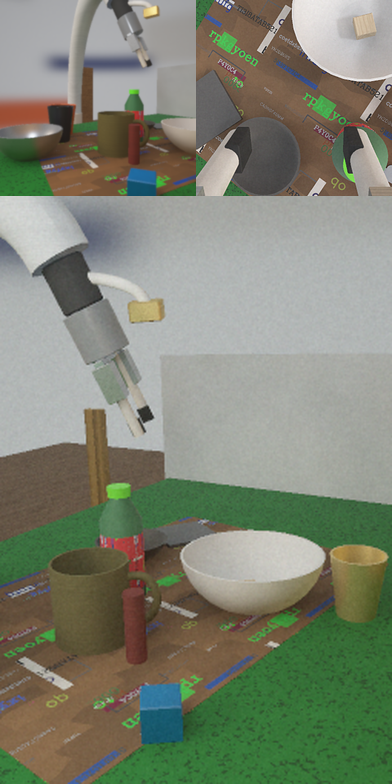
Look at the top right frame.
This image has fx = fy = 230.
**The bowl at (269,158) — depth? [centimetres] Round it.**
~37 centimetres.

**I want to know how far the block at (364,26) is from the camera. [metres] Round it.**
~0.32 metres.

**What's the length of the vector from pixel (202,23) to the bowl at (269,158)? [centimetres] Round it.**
~25 centimetres.

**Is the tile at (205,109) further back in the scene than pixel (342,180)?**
Yes.

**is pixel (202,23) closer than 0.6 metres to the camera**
Yes.

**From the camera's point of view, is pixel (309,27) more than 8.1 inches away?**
Yes.

